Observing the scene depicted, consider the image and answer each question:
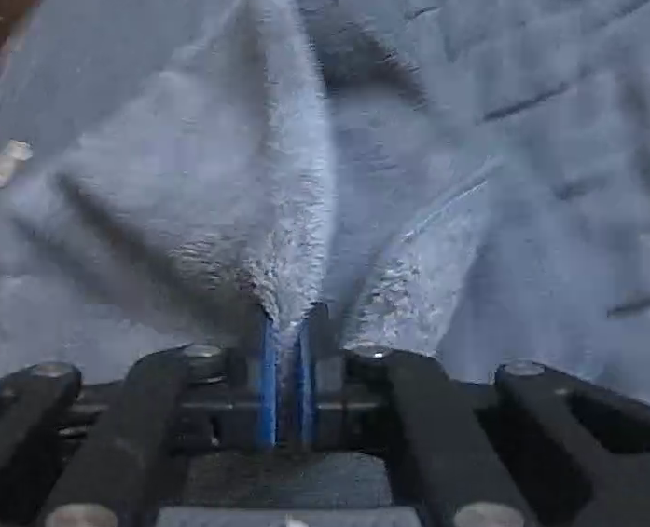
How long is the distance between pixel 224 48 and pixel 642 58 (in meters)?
0.20

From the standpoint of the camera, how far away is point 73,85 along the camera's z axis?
683 mm

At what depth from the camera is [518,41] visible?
0.32 metres

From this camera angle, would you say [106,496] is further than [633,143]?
No

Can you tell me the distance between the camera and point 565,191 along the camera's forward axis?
0.852 ft

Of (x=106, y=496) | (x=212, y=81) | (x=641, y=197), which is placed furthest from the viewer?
(x=212, y=81)

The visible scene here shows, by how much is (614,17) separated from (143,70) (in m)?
0.42

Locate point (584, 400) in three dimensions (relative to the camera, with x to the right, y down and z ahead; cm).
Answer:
(3.5, 1.9, 8.8)

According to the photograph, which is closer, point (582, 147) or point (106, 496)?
point (106, 496)

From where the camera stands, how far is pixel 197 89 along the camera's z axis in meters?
0.35

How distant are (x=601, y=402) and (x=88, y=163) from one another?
1.147 ft

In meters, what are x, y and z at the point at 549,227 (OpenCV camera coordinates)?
(0.086, -0.012, 0.257)

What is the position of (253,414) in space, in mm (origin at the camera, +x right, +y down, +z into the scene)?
(-10, 22, 99)

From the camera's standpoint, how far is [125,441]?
76mm

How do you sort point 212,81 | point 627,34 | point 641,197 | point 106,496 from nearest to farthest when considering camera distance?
point 106,496 → point 641,197 → point 627,34 → point 212,81

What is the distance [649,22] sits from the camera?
267 millimetres

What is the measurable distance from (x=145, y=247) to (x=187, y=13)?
14.14 inches

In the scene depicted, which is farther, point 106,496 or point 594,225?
point 594,225

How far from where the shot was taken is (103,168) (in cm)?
36.7

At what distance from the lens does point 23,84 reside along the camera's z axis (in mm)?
805

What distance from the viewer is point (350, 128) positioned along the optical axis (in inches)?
10.00

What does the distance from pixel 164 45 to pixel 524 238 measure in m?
0.43
